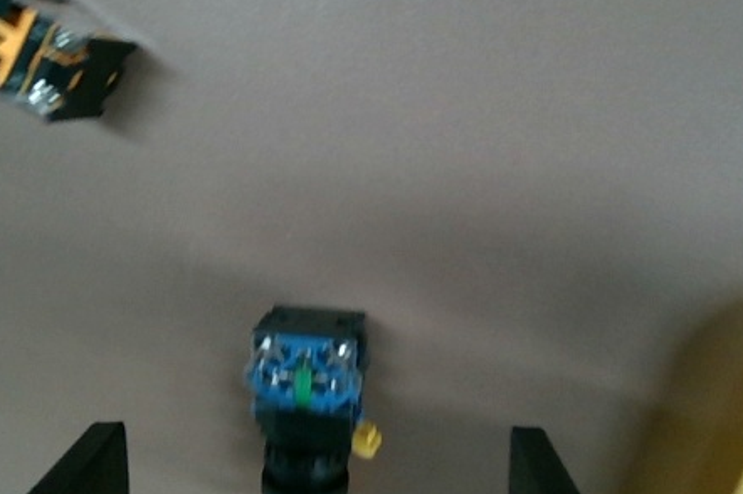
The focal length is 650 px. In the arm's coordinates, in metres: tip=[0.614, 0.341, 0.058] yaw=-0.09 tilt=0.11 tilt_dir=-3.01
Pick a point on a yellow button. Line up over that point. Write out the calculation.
Yellow button: pixel (306, 447)
Where the gripper would land: (343, 390)
Gap right in the picture ≈ -0.012 m
Gap up in the picture ≈ -0.019 m
Picture right, in the arm's axes = (cos(yaw), sin(yaw)) = (cos(-0.09), sin(-0.09)) = (0.996, -0.090)
Picture up, in the arm's axes = (-sin(yaw), cos(yaw)) = (0.090, 0.996)
Move = gap right × picture right + gap up × picture up = -0.012 × (0.996, -0.090) + (-0.019) × (0.090, 0.996) = (-0.014, -0.018) m
New position = tip + move = (0.614, 0.341) + (-0.014, -0.018) = (0.600, 0.323) m
Length of the move = √((-0.014)² + (-0.018)²) = 0.023 m
Lined up before moving (within 0.02 m)? 0.023 ≥ 0.02, so no
